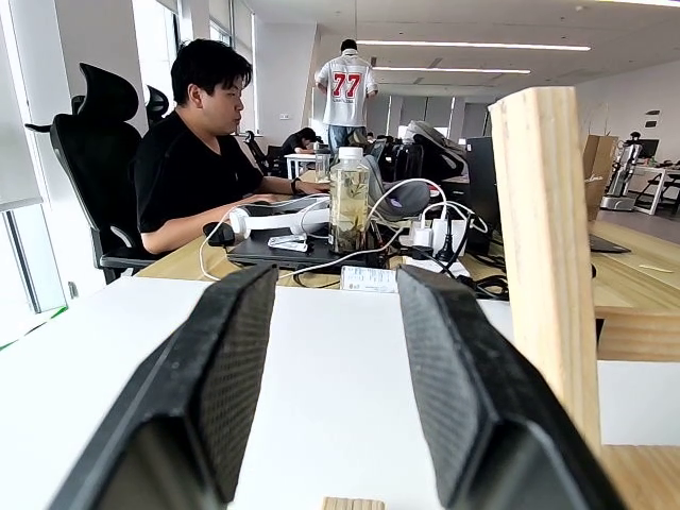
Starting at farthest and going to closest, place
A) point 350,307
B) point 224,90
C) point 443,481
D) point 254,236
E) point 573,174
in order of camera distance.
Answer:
point 224,90
point 254,236
point 350,307
point 573,174
point 443,481

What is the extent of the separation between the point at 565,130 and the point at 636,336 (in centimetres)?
10.2

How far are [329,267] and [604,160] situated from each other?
40.61 inches

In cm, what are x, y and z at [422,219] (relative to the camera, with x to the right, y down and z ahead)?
(15.8, -8.2, 60.0)

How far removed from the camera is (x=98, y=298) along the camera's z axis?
1.497ft

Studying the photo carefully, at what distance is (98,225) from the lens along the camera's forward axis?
0.973 metres

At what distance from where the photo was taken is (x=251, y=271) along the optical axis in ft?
0.278

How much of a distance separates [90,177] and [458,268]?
105.9cm

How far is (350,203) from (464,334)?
19.59 inches

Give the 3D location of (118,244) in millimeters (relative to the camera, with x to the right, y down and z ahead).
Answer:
(-706, -59, 1041)

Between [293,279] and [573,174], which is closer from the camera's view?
[573,174]

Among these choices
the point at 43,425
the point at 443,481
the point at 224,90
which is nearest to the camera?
the point at 443,481

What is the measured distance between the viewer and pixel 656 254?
744mm

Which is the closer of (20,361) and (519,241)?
(519,241)

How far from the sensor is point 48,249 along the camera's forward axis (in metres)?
1.430

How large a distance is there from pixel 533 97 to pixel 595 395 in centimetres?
12.5

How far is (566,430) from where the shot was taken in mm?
50

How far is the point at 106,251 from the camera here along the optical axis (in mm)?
1033

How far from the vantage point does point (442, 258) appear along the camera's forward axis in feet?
1.832

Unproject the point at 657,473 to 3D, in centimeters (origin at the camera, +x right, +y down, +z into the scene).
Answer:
(19.7, 13.0, 19.5)

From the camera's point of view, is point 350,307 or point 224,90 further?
point 224,90

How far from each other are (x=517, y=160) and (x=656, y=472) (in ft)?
0.727

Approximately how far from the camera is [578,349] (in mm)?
135
